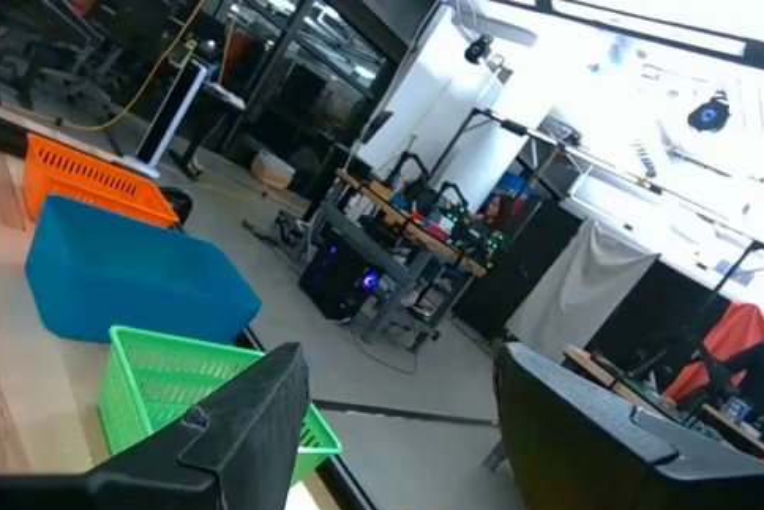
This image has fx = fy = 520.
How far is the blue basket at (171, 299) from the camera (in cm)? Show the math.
Physical size ≈ 18.8 cm
Opposite edges: (29, 257), (246, 323)
Apparent size = √((246 - 29)² + (323 - 257)²) = 227 px
Depth = focal length × physical size / apparent size = 520 × 18.8 / 227 = 43.1 cm
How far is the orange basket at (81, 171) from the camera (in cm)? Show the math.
Physical size ≈ 15.6 cm
Opposite edges: (24, 176), (153, 184)
Apparent size = √((153 - 24)² + (184 - 176)²) = 129 px
Depth = focal length × physical size / apparent size = 520 × 15.6 / 129 = 62.9 cm
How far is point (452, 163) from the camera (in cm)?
406.2
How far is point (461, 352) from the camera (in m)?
4.855
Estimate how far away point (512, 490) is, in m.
2.821
